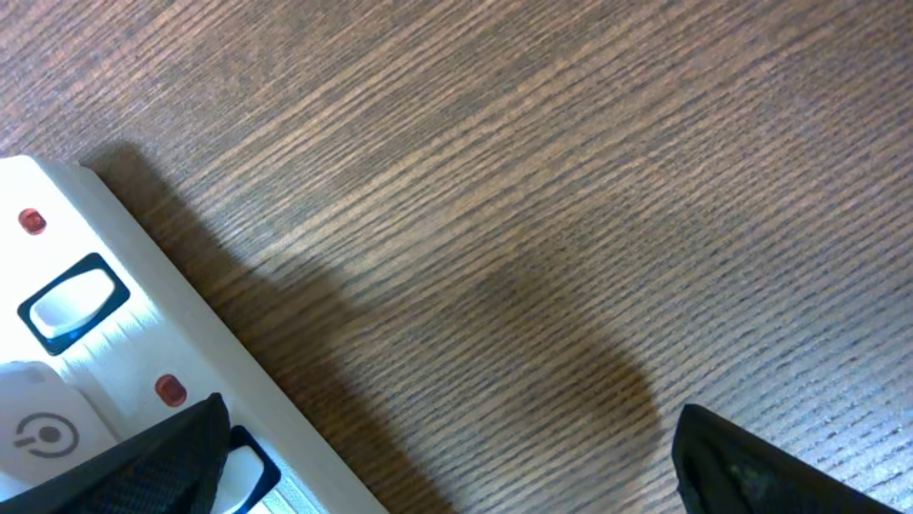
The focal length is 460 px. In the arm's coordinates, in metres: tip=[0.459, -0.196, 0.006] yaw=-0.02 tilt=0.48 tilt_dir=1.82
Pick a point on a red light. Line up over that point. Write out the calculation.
Red light: at (33, 222)
Going straight down, the gripper lands at: (461, 403)
Offset right in the image: about -0.097 m
Offset up in the image: about 0.042 m
Image right, in the arm's axes = (cos(yaw), sin(yaw)) = (cos(-0.02), sin(-0.02)) = (1.000, -0.020)
Image up, in the arm's axes = (-sin(yaw), cos(yaw)) = (0.020, 1.000)
Move = offset right * image right + offset up * image up = -0.097 * (1.000, -0.020) + 0.042 * (0.020, 1.000) = (-0.096, 0.044) m
Goal = tip + move = (0.459, -0.196) + (-0.096, 0.044) = (0.363, -0.152) m
Distance to move = sqrt((-0.096)^2 + 0.044^2) = 0.106 m
Lined up before moving (within 0.02 m)? 0.106 >= 0.02, so no
